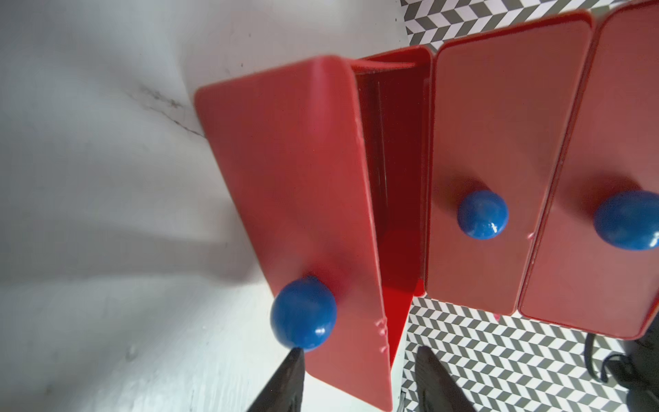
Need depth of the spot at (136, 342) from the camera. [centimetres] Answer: about 8.0 cm
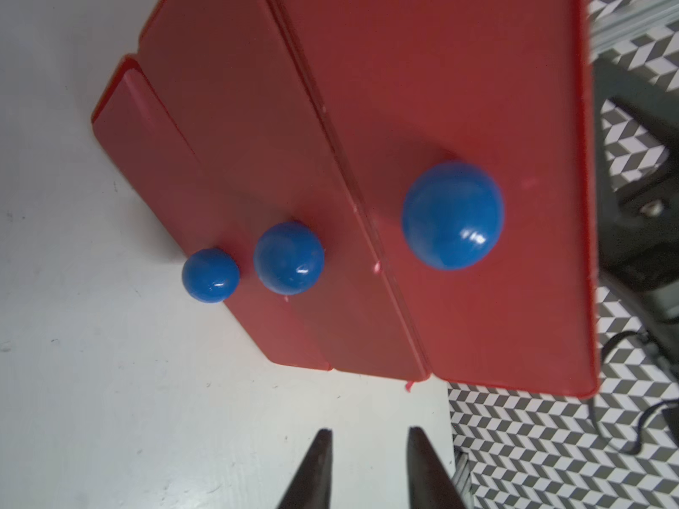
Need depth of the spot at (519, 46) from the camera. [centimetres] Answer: about 7.0 cm
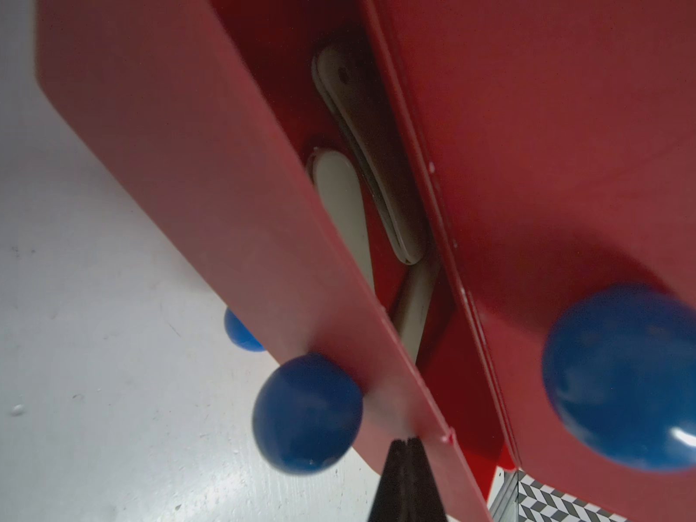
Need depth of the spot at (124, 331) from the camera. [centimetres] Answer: about 15.0 cm
